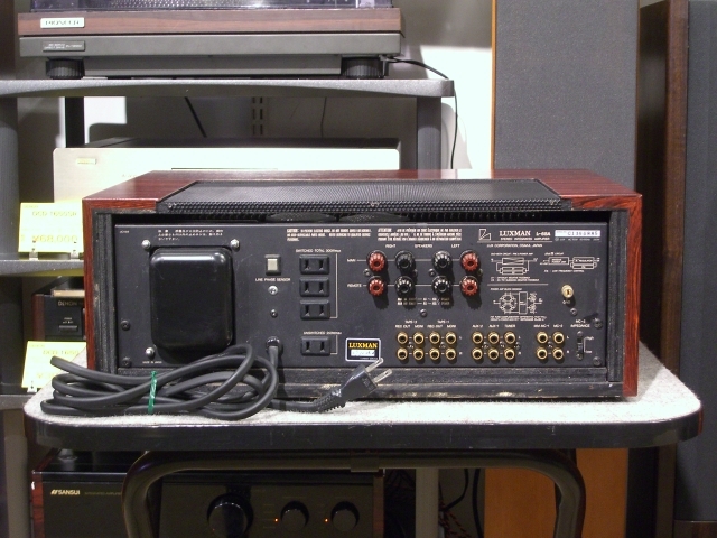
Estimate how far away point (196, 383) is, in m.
1.192
